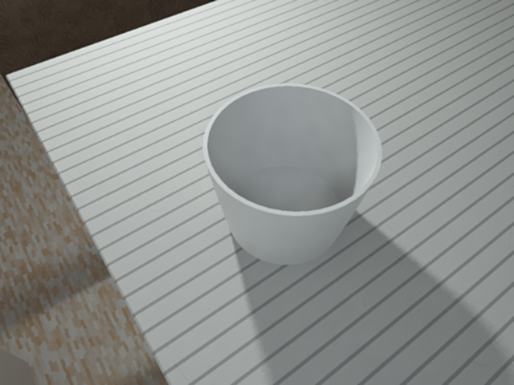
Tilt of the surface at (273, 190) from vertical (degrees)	90 degrees
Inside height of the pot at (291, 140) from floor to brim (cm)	10 cm
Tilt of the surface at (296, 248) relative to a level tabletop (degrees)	82 degrees
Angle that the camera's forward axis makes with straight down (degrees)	36 degrees
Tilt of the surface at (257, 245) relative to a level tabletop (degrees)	82 degrees
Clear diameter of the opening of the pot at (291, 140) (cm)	14 cm
